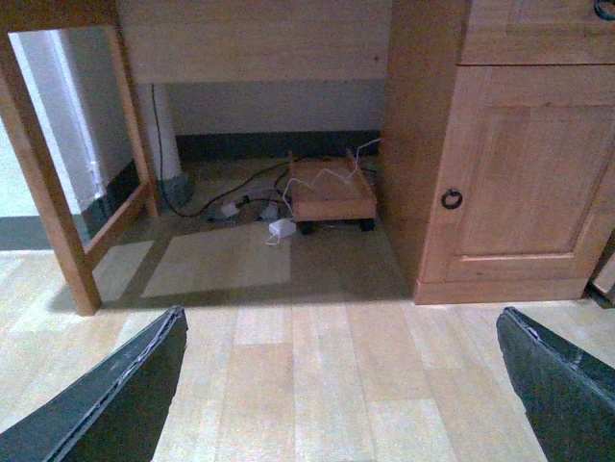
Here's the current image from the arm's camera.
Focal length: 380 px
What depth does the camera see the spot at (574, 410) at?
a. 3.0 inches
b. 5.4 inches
a.
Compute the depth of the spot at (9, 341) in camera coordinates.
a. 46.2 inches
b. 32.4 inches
b.
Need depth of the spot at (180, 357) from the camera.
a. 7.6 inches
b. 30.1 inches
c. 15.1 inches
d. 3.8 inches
d.
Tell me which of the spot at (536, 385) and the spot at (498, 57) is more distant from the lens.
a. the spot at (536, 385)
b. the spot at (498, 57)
b.
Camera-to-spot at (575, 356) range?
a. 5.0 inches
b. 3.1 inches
b.
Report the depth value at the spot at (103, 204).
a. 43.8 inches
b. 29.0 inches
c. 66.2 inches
a.
